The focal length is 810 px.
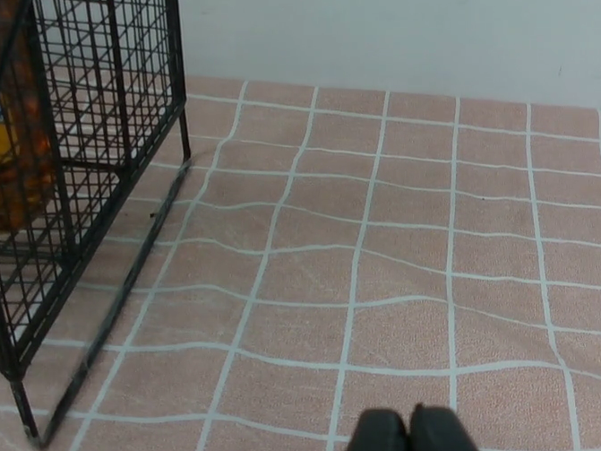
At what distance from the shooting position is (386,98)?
588mm

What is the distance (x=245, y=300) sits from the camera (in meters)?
0.391

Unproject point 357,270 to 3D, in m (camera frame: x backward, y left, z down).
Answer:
(-0.412, -0.029, 0.023)

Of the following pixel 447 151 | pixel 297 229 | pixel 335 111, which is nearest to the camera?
pixel 297 229

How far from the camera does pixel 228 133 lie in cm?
54.1

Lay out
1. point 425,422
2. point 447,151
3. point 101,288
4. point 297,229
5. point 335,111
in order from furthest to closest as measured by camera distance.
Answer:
point 335,111 → point 447,151 → point 297,229 → point 101,288 → point 425,422

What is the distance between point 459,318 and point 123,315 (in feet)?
0.510

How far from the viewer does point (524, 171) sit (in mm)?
499

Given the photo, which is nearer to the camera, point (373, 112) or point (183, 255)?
point (183, 255)

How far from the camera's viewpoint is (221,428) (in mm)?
322

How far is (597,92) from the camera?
571 mm

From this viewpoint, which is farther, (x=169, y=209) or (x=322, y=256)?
(x=169, y=209)

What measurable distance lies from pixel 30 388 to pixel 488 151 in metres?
0.315

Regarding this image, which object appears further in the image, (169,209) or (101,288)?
(169,209)

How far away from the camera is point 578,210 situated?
1.514ft

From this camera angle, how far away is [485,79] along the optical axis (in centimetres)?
58.1

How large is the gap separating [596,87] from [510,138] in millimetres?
87

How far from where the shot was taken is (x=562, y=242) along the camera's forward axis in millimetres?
434

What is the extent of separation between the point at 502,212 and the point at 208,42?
10.31 inches

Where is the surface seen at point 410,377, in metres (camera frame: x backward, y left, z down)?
(-0.343, -0.047, 0.065)

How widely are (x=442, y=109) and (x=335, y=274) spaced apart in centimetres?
21.5

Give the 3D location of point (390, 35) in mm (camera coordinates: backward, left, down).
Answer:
(-575, -64, -134)

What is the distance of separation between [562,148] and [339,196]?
0.162m
